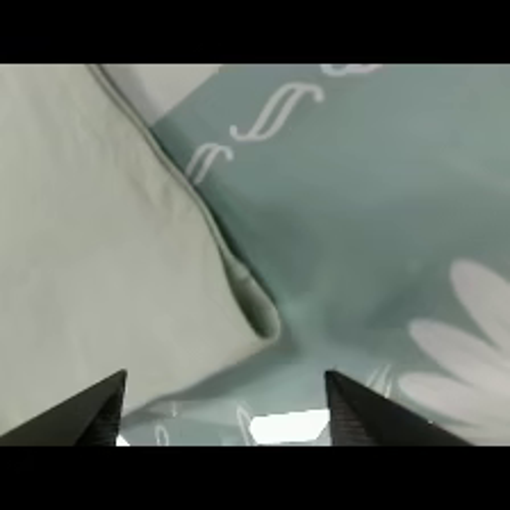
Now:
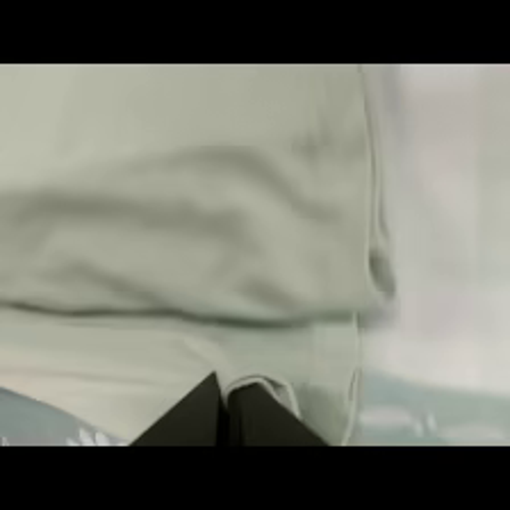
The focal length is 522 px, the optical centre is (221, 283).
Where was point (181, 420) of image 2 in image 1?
on the gripper
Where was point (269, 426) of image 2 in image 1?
on the gripper
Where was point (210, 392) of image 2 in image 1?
on the gripper
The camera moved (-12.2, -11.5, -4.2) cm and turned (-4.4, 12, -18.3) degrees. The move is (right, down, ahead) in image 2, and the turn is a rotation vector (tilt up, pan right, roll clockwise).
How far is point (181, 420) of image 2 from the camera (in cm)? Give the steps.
Match in image 1: it moves with the camera, so can't triangulate
Estimated depth ≈ 14.7 cm
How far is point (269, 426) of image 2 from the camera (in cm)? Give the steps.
Match in image 1: it moves with the camera, so can't triangulate
Estimated depth ≈ 14.3 cm
